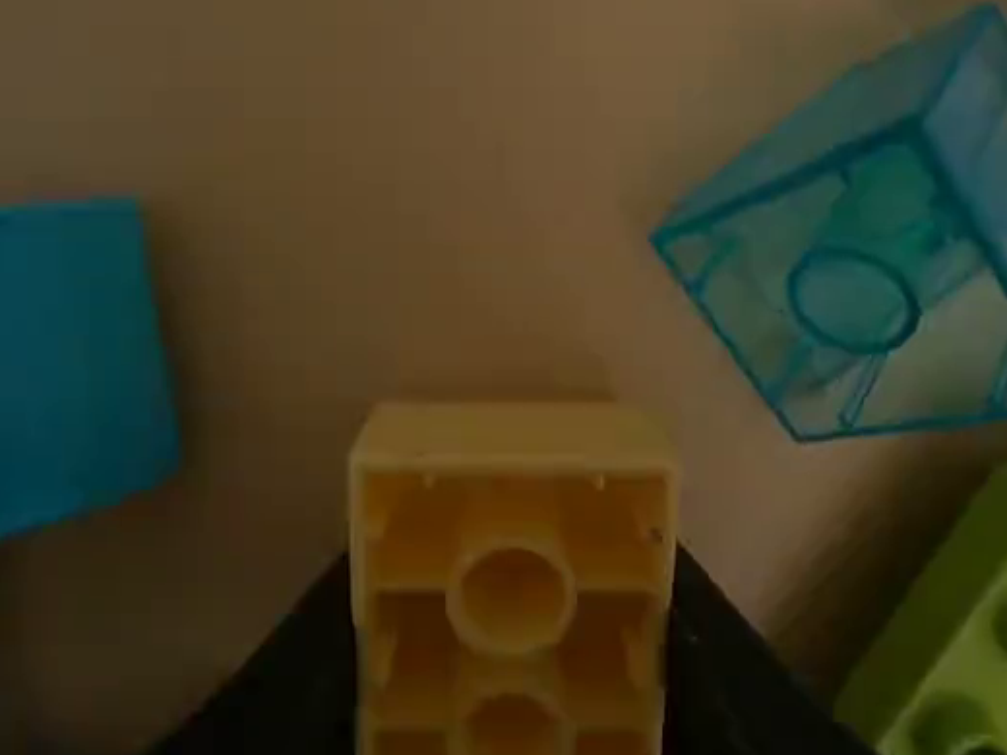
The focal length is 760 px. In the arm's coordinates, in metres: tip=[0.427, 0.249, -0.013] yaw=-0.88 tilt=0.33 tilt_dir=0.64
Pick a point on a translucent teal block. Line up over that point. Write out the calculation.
Translucent teal block: at (899, 254)
Going straight down, the gripper lands at: (512, 585)
Gap right in the picture ≈ 0.039 m
Gap up in the picture ≈ 0.041 m
Picture right, in the arm's axes = (cos(yaw), sin(yaw)) = (cos(-0.88), sin(-0.88)) = (0.637, -0.771)
Picture up, in the arm's axes = (-sin(yaw), cos(yaw)) = (0.771, 0.637)
Move = gap right · picture right + gap up · picture up = 0.039 · (0.637, -0.771) + 0.041 · (0.771, 0.637) = (0.056, -0.004) m
New position = tip + move = (0.427, 0.249) + (0.056, -0.004) = (0.483, 0.245) m
Length of the move = √(0.056² + (-0.004)²) = 0.056 m
Already lined up (within 0.02 m)? 0.056 ≥ 0.02, so no
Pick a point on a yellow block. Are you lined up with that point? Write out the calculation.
Yellow block: at (512, 583)
Going straight down, the gripper lands at: (512, 585)
Gap right in the picture ≈ -0.001 m
Gap up in the picture ≈ 0.010 m
Picture right, in the arm's axes = (cos(yaw), sin(yaw)) = (cos(-0.88), sin(-0.88)) = (0.637, -0.771)
Picture up, in the arm's axes = (-sin(yaw), cos(yaw)) = (0.771, 0.637)
Move = gap right · picture right + gap up · picture up = -0.001 · (0.637, -0.771) + 0.010 · (0.771, 0.637) = (0.007, 0.007) m
New position = tip + move = (0.427, 0.249) + (0.007, 0.007) = (0.434, 0.256) m
Length of the move = √(0.007² + 0.007²) = 0.010 m
Lined up (within 0.02 m)? 0.010 < 0.02, so yes
